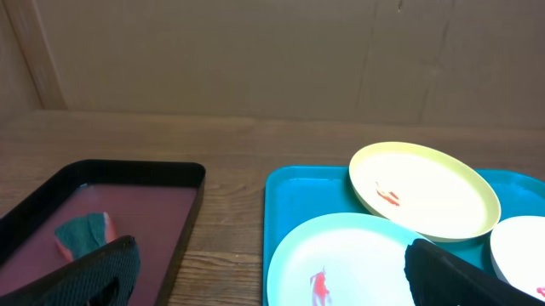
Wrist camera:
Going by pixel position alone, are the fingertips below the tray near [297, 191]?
yes
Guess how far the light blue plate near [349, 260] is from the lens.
around 0.292 meters
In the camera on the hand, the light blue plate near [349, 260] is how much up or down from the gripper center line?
down 0.157 meters
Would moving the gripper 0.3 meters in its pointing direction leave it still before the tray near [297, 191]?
no
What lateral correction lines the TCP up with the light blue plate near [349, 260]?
right 0.081 meters
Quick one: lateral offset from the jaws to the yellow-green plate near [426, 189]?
right 0.218 meters
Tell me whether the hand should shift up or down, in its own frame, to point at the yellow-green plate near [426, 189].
down
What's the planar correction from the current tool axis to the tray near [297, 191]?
right 0.034 meters, down 0.149 meters
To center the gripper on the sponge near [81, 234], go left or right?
left
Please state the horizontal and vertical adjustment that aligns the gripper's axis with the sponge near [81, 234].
left 0.192 meters, down 0.121 meters
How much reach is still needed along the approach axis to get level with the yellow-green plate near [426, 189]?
around 0.261 meters
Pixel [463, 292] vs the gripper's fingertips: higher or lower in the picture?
lower
